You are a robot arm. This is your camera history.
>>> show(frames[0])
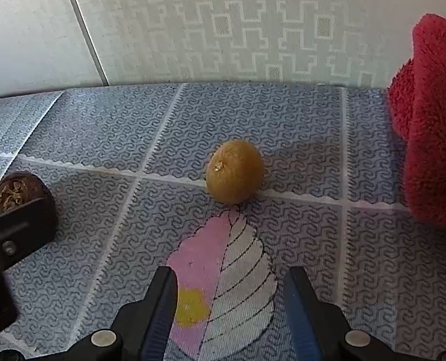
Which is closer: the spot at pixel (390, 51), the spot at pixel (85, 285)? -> spot at pixel (85, 285)
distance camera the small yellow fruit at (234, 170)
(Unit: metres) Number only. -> 0.140
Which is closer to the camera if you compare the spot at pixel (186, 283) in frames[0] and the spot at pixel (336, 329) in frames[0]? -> spot at pixel (336, 329) in frames[0]
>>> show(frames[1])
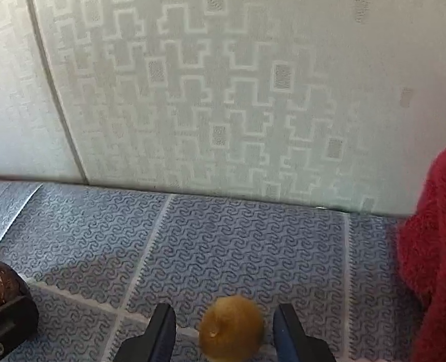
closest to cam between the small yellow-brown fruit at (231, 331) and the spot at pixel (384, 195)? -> small yellow-brown fruit at (231, 331)
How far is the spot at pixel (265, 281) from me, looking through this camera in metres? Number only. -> 0.147
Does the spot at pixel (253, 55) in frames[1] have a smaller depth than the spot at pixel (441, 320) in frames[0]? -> No.
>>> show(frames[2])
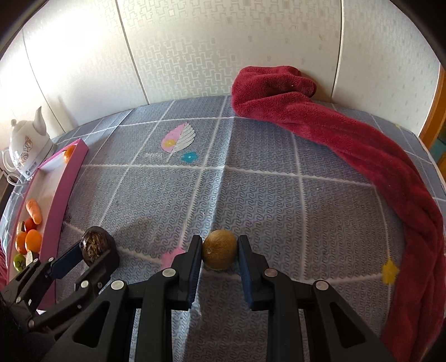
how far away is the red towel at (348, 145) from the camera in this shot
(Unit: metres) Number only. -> 0.144
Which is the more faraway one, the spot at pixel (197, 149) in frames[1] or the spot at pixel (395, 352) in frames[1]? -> spot at pixel (197, 149) in frames[1]
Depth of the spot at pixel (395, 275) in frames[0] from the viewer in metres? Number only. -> 0.119
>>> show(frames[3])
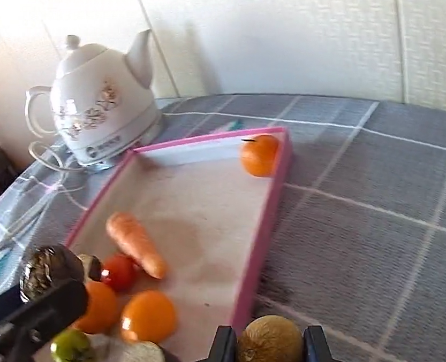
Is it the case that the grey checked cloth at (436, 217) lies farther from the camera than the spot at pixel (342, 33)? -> No.
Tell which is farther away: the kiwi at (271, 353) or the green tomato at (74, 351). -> green tomato
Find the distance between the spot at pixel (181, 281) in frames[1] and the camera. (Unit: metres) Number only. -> 0.148
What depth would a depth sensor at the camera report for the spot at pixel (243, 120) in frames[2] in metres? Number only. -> 0.228
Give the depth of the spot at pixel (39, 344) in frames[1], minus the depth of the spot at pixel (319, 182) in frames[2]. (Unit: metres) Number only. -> -0.036
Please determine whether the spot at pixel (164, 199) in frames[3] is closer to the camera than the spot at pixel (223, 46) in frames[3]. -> Yes.
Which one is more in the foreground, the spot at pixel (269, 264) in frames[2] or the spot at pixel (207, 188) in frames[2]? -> spot at pixel (269, 264) in frames[2]
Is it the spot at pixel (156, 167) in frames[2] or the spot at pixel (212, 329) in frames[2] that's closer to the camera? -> spot at pixel (212, 329) in frames[2]
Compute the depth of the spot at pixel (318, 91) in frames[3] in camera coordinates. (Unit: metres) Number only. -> 0.412
